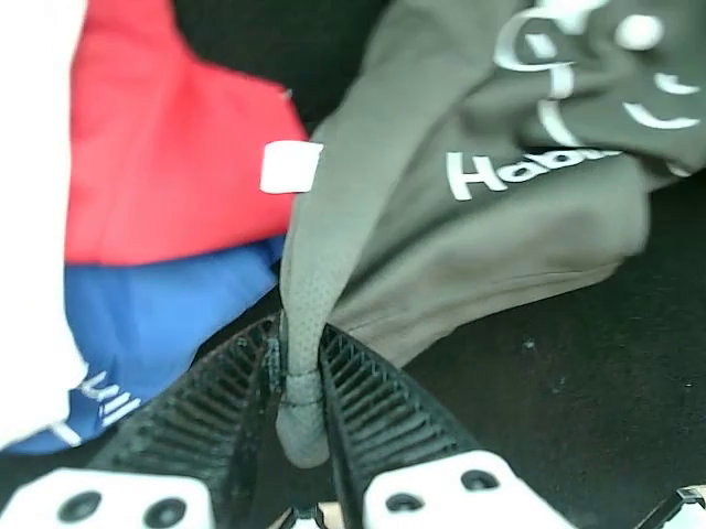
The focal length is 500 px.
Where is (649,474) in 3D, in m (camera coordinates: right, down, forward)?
(0.158, 0.111, 0.257)

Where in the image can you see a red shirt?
(166,143)

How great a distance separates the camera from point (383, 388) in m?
0.102

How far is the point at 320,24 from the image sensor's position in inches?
8.24

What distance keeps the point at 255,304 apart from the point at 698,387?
21.9 cm

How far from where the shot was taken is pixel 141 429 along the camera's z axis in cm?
8.6

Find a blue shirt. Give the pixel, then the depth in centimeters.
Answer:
[166,309], 21.9 centimeters

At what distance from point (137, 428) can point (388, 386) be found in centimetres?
4.7

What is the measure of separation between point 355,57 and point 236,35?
5.1 cm

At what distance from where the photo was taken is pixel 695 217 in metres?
0.227

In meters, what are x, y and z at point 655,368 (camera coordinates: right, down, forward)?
(0.153, 0.054, 0.244)

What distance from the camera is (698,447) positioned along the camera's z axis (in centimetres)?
25.4

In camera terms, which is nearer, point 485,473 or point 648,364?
point 485,473

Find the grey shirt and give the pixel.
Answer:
(496,220)

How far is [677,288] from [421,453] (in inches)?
8.20

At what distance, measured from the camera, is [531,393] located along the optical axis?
0.249 metres

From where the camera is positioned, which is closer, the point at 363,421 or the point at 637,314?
the point at 363,421

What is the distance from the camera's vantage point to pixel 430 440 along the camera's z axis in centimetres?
8.7

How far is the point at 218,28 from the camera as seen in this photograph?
21.1 cm
